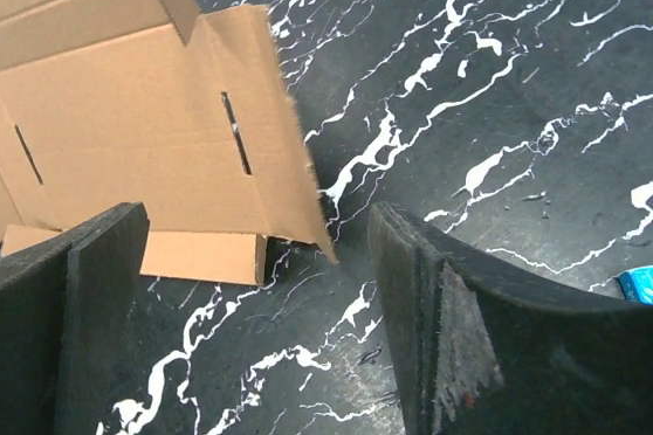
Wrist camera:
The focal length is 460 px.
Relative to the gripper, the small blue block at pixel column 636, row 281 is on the right.
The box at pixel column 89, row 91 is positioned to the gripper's left.
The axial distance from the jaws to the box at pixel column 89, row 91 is 13 centimeters.
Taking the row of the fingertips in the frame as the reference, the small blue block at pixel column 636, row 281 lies below it.
